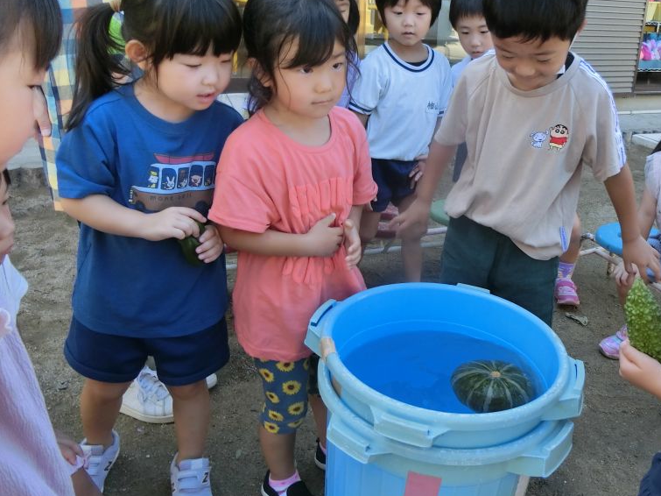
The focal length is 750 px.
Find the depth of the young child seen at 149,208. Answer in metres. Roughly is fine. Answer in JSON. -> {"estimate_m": 1.3}
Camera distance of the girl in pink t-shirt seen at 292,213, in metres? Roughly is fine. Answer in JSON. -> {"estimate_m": 1.4}
